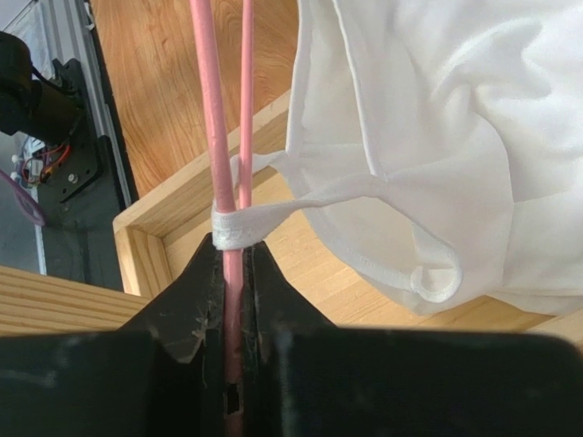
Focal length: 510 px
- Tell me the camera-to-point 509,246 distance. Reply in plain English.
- The distance between the lens and point 509,246 is 322 mm.
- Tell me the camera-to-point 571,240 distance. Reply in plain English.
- The distance between the lens and point 571,240 is 309 mm.
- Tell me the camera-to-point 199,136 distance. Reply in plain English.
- The distance between the lens and point 199,136 is 494 mm.
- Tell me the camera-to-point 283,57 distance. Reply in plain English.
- The distance between the lens and point 283,57 is 470 mm.
